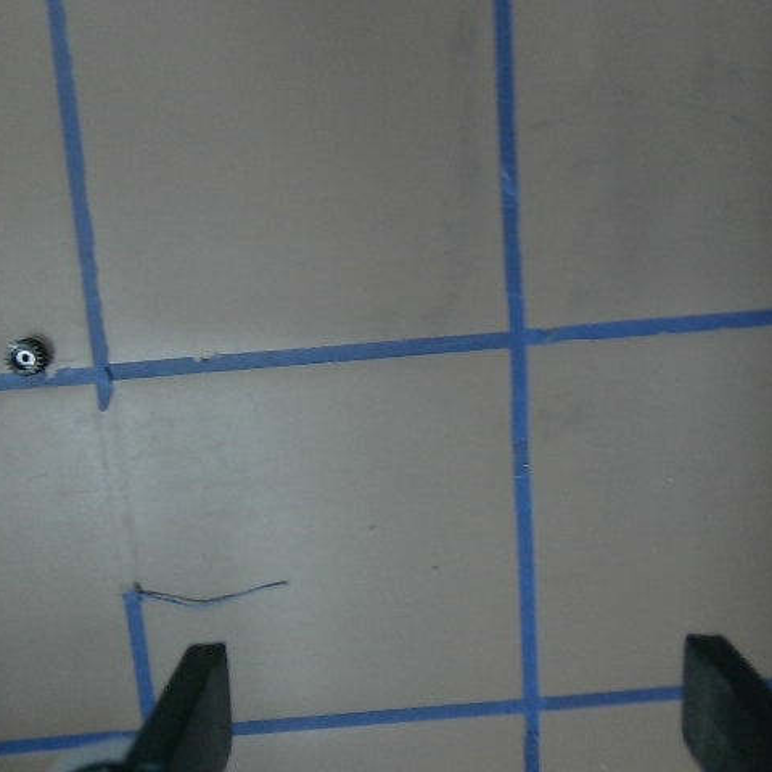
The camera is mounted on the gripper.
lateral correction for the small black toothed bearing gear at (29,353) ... left
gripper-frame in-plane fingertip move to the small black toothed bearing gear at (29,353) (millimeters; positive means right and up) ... -225, 46
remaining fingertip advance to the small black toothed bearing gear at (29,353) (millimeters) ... 280
